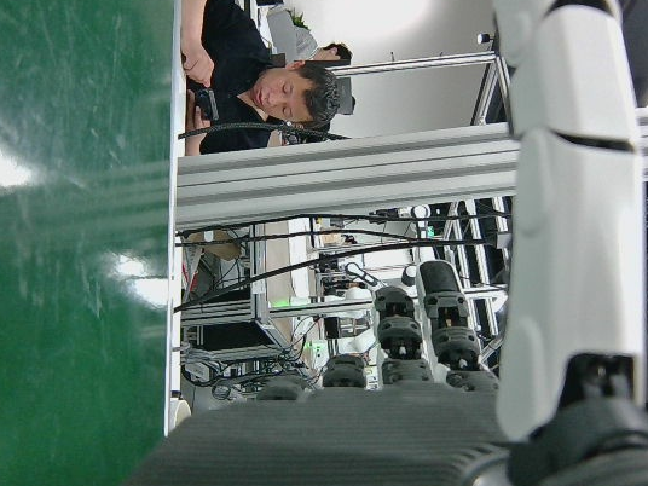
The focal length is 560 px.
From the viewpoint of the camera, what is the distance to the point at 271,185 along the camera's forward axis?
0.490 m

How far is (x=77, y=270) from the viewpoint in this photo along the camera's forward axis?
22.1 centimetres

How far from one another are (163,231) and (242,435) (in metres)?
0.271

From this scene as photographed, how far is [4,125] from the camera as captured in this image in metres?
0.178

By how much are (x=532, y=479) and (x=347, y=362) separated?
0.164m

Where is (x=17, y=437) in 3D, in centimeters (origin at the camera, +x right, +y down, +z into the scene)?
(-9.0, 5.7, 16.9)

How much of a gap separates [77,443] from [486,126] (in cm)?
40.6

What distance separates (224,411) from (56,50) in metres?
0.186

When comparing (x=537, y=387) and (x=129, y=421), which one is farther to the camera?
(x=129, y=421)

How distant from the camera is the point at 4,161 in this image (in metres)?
0.176

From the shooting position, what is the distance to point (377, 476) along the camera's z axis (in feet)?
0.227

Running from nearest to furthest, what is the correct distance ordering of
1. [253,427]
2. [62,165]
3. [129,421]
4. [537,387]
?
1. [537,387]
2. [253,427]
3. [62,165]
4. [129,421]

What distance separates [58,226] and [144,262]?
0.295 ft

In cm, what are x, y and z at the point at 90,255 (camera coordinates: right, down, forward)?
(-9.5, 0.5, 23.2)

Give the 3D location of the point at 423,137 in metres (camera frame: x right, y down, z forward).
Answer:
(0.088, -0.094, 0.492)

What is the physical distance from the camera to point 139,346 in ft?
0.911

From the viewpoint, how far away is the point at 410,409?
8.7 cm

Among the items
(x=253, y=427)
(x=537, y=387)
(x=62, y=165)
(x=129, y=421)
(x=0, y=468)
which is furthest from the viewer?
(x=129, y=421)

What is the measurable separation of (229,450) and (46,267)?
147 millimetres

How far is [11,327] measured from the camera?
0.171m

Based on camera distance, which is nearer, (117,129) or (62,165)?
(62,165)

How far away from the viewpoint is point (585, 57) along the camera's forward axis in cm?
6.4

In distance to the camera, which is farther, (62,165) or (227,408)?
(62,165)
